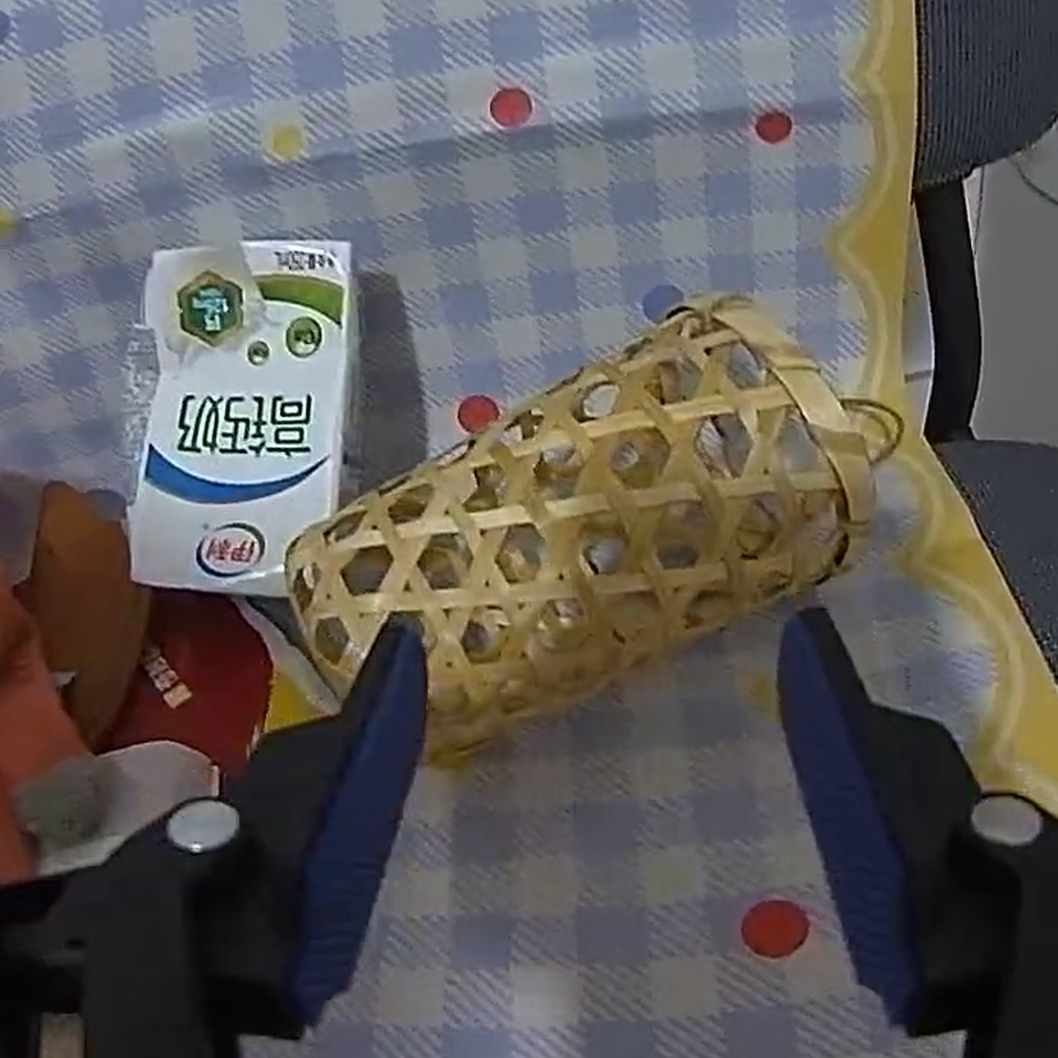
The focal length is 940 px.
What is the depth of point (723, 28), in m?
0.267
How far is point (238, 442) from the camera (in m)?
0.264
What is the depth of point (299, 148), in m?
0.273
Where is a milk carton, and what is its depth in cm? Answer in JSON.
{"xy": [244, 417], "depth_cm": 26.6}
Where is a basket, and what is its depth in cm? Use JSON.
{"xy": [582, 490], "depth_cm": 21.3}
